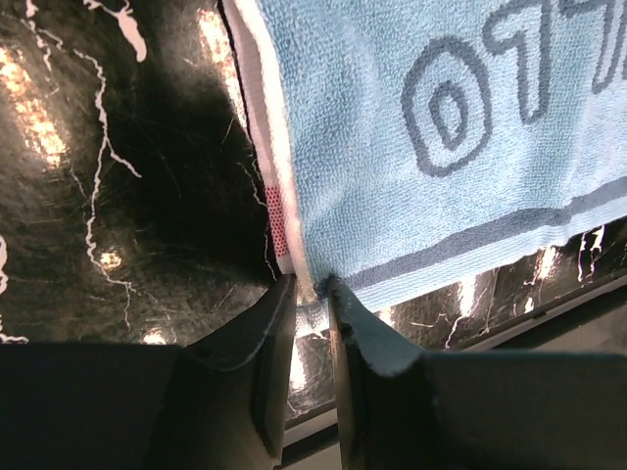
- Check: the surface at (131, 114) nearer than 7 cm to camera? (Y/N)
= N.
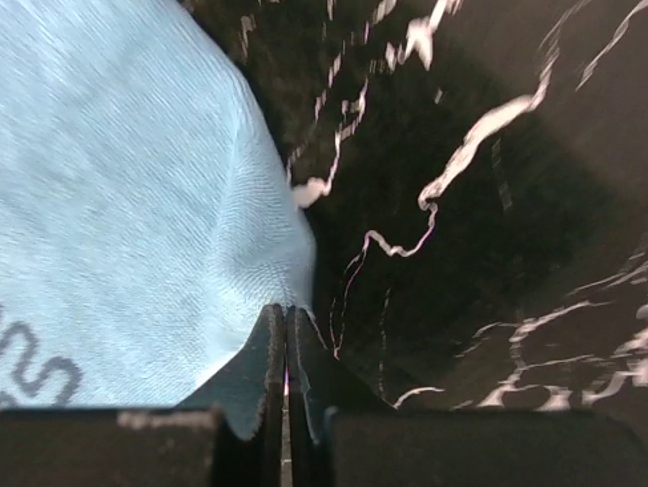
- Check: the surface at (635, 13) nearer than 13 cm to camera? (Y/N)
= N.
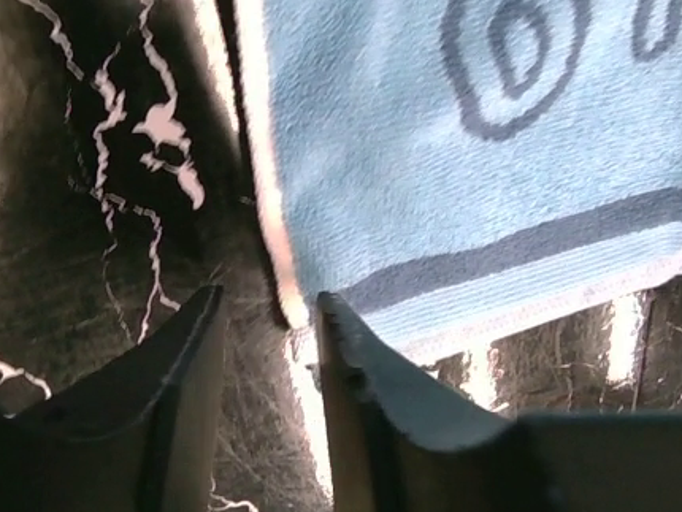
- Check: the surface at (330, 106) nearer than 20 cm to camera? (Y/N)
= Y.
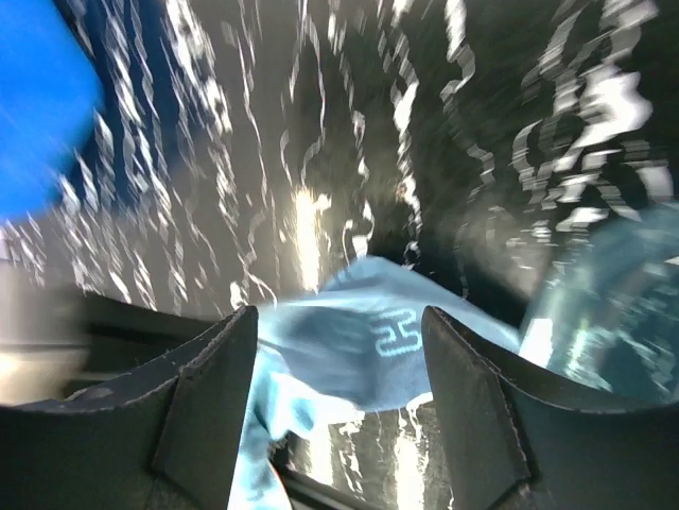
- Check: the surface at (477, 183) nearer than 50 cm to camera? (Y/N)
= Y.
